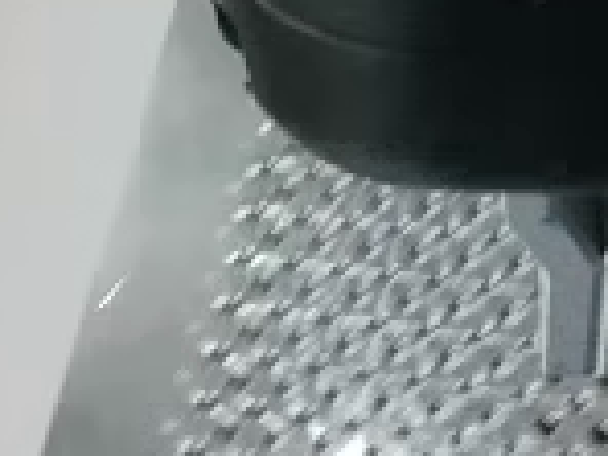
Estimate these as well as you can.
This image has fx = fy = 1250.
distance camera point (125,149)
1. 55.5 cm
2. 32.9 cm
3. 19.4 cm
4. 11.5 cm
1
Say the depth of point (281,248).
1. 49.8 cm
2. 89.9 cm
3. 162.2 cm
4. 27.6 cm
1
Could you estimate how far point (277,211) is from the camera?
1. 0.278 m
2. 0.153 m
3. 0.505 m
3
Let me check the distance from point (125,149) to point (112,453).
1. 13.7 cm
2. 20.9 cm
1
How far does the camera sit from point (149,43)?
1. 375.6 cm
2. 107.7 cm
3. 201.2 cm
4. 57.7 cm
4
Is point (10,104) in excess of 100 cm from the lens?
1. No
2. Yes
1
